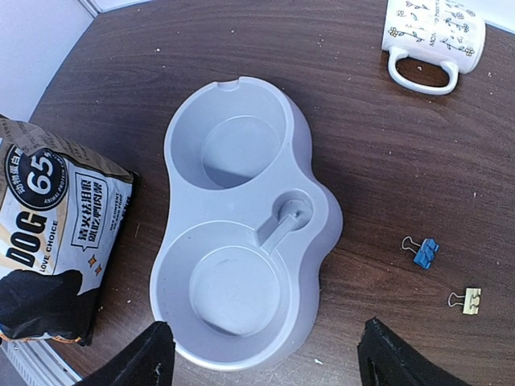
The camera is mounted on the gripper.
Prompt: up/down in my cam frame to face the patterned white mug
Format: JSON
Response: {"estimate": "up"}

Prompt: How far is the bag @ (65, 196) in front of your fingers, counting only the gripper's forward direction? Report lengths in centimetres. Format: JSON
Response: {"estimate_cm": 12.3}

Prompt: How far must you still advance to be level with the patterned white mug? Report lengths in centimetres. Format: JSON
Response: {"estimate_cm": 20.7}

